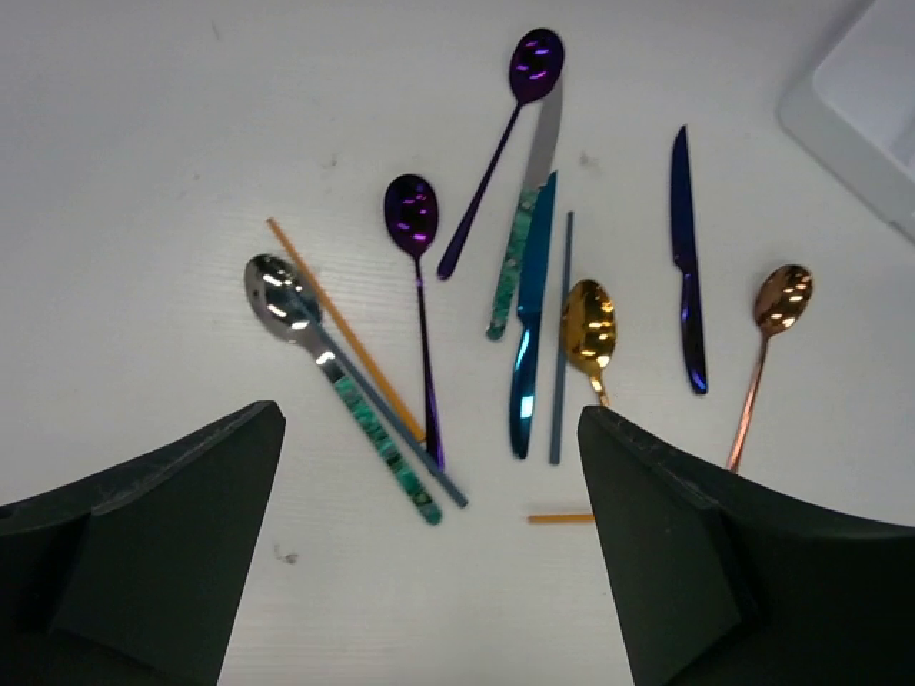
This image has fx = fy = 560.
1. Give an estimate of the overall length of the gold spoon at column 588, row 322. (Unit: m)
0.072 m
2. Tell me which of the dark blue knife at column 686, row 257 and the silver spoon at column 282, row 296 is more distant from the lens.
The dark blue knife
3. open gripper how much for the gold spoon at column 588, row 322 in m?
0.035 m
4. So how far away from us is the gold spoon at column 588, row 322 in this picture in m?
0.380 m
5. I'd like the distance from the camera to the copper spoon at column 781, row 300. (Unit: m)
0.406 m
